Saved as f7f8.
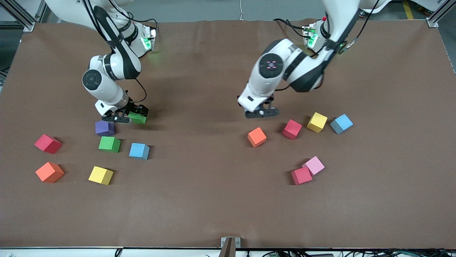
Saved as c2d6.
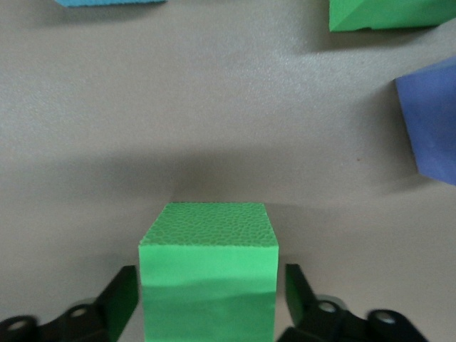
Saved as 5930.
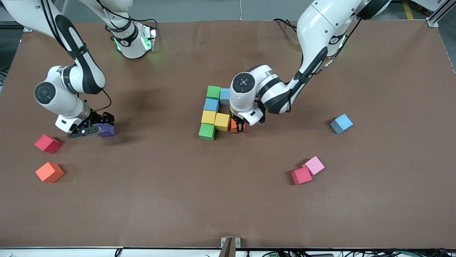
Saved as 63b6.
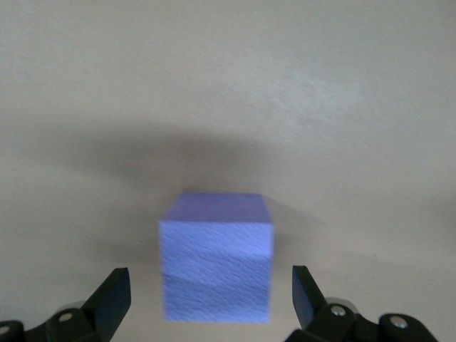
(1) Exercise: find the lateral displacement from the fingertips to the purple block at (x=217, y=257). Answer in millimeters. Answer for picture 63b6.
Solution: 4 right
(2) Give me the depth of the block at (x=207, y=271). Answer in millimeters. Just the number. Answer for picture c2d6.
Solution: 114
